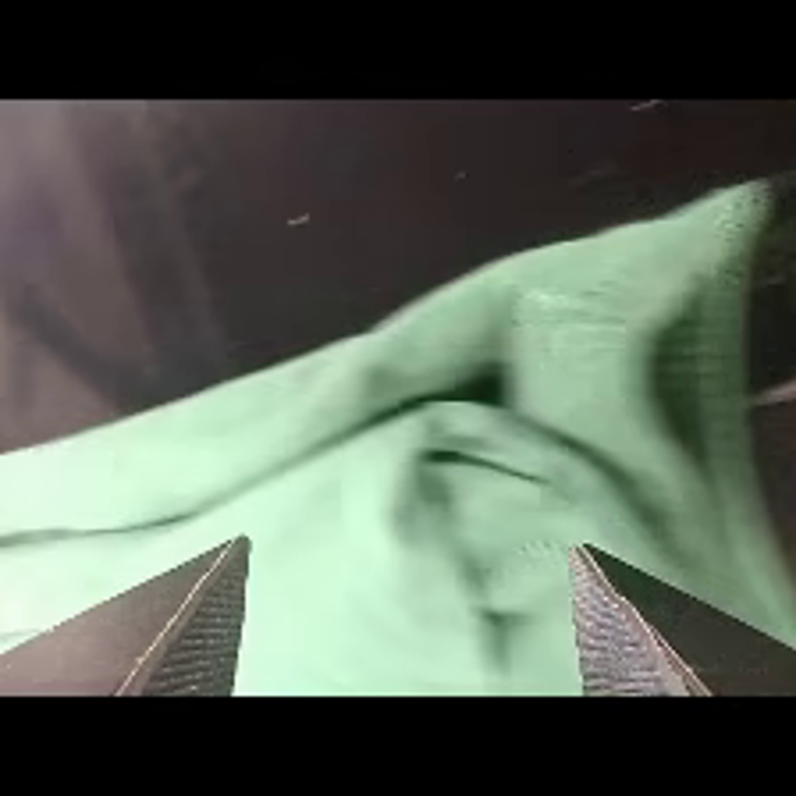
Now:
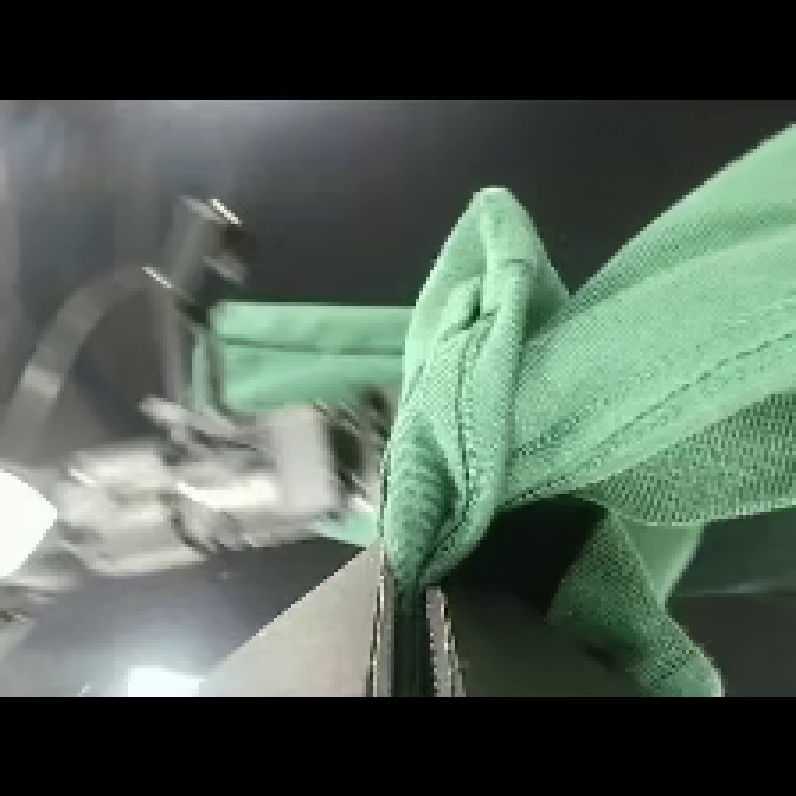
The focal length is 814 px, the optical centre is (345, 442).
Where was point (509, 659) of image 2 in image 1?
on the gripper
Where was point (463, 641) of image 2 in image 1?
on the gripper
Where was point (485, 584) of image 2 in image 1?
on the gripper
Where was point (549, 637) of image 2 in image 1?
on the gripper
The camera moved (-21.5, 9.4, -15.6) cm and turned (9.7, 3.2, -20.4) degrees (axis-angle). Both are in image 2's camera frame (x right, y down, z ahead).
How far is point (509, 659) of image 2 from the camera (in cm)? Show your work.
Match in image 1: it moves with the camera, so can't triangulate
Depth by eye ≈ 10.9 cm
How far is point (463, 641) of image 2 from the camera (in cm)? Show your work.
Match in image 1: it moves with the camera, so can't triangulate
Depth by eye ≈ 12.0 cm
